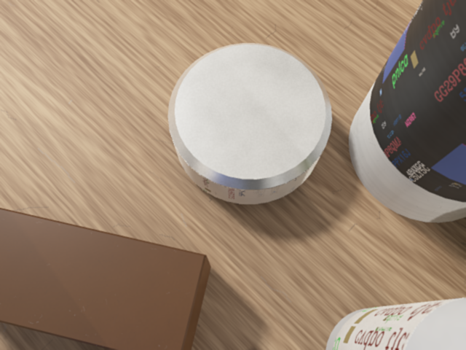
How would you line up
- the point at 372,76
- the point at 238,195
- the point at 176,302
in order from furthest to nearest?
the point at 372,76 → the point at 238,195 → the point at 176,302

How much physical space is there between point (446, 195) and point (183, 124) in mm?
128

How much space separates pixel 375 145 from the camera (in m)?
0.205

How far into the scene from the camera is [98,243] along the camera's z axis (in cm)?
18.2

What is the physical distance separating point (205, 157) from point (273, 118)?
0.130 feet

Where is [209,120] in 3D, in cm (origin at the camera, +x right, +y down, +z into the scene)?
(-1.2, -2.7, 21.1)

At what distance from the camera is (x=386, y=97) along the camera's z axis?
0.601ft

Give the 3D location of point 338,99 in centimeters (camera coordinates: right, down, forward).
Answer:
(6.4, -4.6, 25.4)

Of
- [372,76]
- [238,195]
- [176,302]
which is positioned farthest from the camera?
[372,76]

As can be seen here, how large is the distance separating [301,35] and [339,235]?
13.1 cm

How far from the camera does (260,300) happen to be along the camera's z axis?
0.706ft

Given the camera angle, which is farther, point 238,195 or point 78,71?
point 78,71

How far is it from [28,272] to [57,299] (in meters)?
0.018

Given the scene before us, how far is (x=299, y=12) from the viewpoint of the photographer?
27.6 centimetres

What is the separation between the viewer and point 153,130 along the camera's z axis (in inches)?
9.74

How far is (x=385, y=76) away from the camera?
187 mm

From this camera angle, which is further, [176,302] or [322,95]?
[322,95]

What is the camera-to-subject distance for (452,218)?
22.1 centimetres

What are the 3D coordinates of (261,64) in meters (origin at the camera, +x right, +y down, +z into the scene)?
(0.015, -0.059, 0.221)

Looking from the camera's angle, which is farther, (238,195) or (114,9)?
(114,9)

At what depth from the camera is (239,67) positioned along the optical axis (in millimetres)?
221

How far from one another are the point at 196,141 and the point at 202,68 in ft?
0.138

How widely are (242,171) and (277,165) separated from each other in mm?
17
